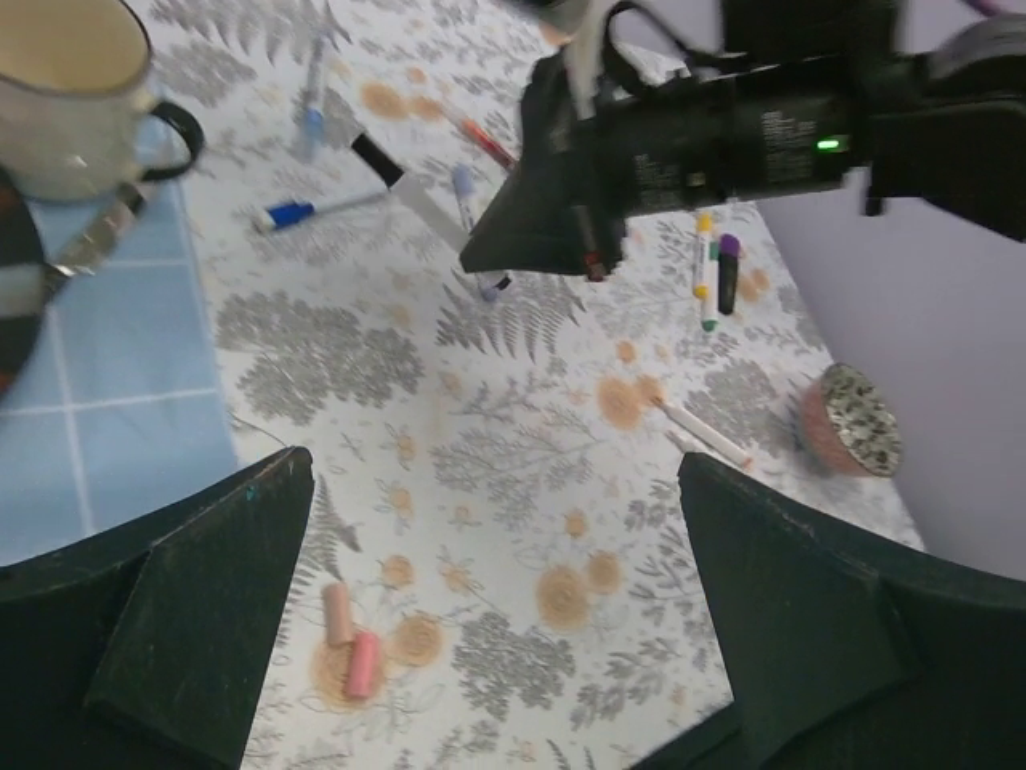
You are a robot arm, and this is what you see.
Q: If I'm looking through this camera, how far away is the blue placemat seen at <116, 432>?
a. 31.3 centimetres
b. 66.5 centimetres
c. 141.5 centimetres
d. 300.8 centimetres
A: a.
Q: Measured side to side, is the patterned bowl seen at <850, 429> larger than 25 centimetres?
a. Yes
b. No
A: b.
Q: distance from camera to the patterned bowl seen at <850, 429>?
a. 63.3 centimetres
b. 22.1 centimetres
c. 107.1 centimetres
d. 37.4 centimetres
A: a.
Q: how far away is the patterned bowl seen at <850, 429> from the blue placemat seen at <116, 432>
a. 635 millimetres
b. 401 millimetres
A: a.
